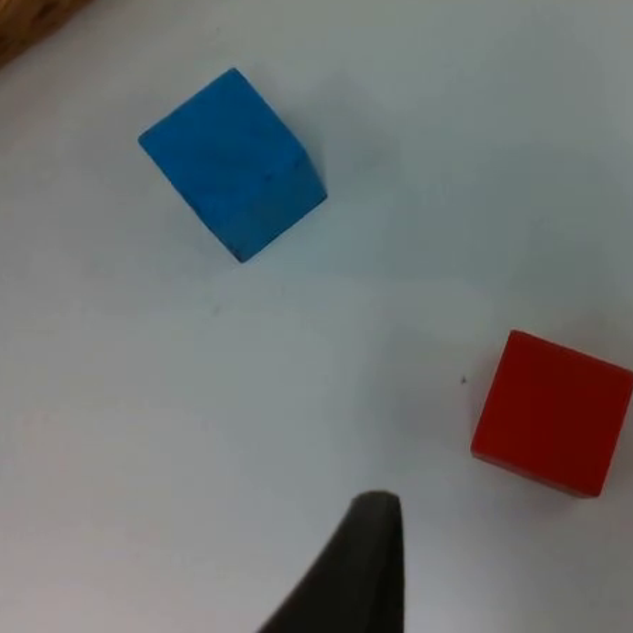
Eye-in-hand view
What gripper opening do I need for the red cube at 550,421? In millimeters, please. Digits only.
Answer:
47
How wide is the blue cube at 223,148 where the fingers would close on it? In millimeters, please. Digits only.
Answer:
66
